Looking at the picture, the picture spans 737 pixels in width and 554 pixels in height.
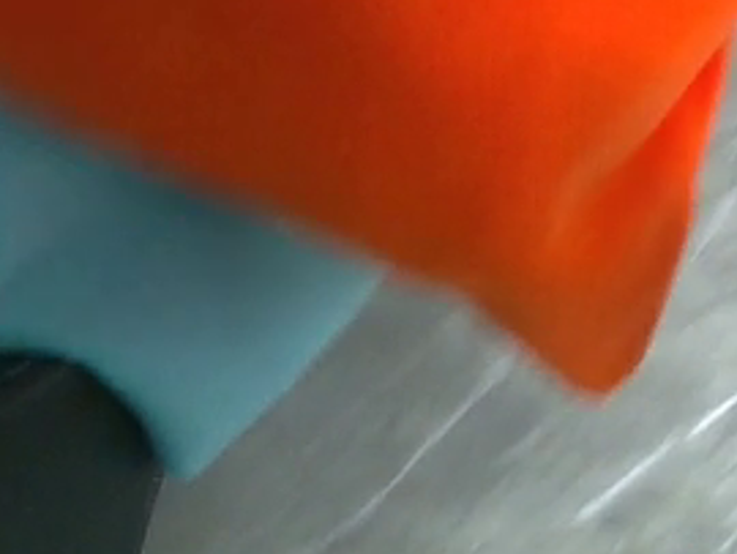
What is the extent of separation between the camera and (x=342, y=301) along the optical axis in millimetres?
158

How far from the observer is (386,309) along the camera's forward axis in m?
0.176

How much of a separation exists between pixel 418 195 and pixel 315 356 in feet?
0.115

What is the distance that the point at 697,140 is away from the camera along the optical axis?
170 mm

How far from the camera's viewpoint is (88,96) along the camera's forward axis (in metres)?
0.129

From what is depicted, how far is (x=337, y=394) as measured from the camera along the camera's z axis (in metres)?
0.178

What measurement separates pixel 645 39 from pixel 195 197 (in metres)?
0.064

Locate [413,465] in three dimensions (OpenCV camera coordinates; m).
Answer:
(0.008, 0.033, 0.191)

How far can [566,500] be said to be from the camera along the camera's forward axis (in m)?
0.212

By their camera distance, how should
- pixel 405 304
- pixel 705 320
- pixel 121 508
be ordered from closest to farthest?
pixel 121 508 → pixel 405 304 → pixel 705 320

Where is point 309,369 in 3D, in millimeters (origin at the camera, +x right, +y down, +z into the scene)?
(-9, 14, 174)

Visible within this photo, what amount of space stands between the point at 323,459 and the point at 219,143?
68mm

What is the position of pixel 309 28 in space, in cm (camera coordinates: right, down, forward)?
(-0.7, -3.0, 12.9)

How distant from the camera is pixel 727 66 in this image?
7.29 inches

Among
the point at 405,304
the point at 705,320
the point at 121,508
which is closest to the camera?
the point at 121,508

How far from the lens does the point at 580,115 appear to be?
143mm

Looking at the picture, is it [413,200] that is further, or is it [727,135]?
[727,135]

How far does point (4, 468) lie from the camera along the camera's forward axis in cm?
10.8

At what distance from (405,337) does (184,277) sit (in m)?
0.049

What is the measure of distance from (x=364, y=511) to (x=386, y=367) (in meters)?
0.028

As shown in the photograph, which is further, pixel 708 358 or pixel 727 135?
pixel 708 358

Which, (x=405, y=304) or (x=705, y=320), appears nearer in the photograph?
(x=405, y=304)

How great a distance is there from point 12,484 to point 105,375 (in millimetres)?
23
